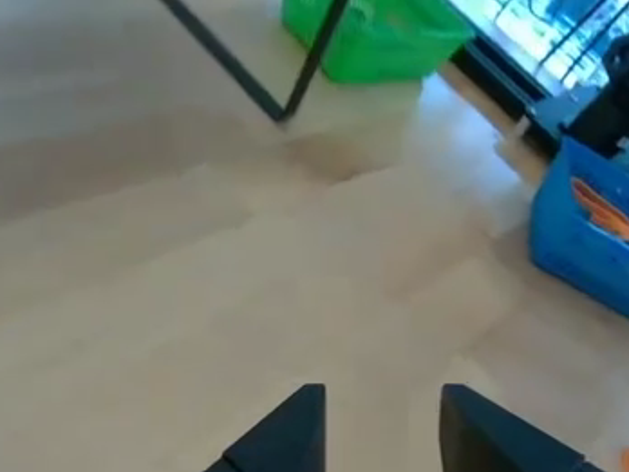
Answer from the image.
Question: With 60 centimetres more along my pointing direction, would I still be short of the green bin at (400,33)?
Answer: nope

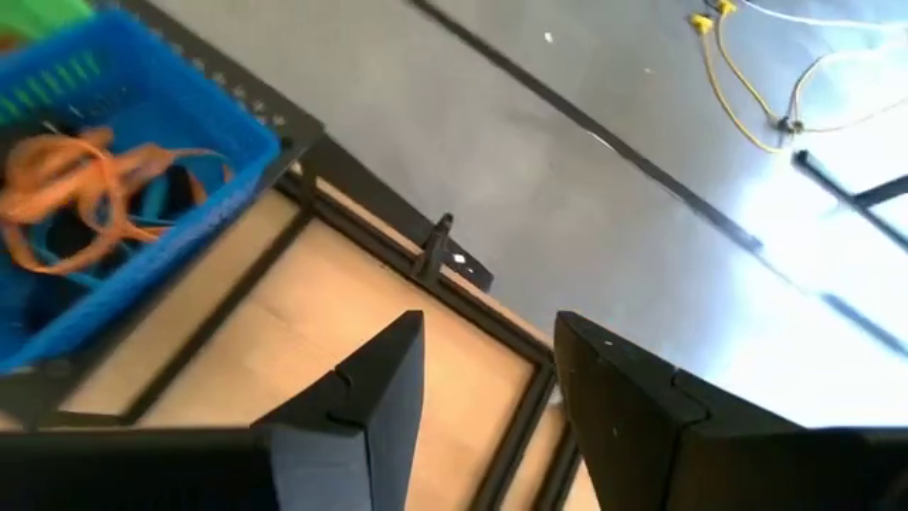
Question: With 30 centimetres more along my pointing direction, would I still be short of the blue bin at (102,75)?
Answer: nope

